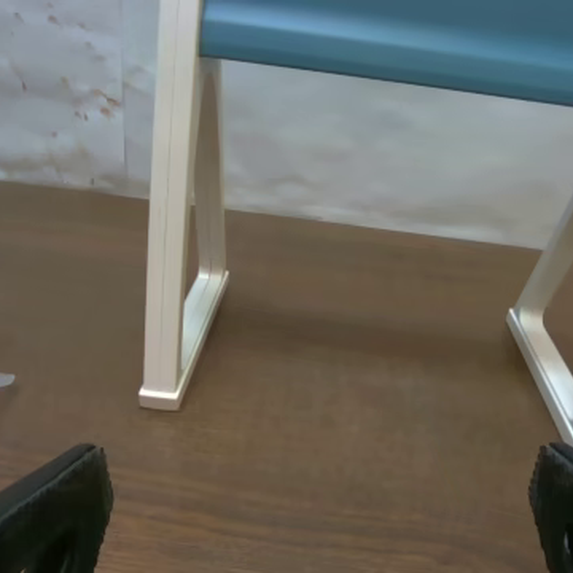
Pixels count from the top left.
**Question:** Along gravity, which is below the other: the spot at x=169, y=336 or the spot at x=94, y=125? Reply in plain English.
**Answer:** It's the spot at x=169, y=336.

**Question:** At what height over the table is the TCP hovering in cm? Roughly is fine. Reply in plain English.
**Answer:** I'd estimate 17 centimetres.

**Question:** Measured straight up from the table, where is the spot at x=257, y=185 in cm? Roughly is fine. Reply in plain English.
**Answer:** Its height is 3 centimetres.

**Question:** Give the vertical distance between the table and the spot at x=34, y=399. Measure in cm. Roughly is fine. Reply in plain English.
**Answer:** It's 0 centimetres up.

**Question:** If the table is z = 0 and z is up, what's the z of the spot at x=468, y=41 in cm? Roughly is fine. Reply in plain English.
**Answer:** Its height is 23 centimetres.

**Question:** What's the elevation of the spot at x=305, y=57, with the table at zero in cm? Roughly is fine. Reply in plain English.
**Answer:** It's 21 centimetres up.

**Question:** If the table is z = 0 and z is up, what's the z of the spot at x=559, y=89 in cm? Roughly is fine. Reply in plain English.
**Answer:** It's 21 centimetres up.

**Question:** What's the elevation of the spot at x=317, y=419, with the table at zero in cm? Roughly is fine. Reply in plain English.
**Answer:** It's 0 centimetres up.

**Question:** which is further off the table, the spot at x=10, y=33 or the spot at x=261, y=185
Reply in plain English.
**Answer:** The spot at x=10, y=33 is higher.

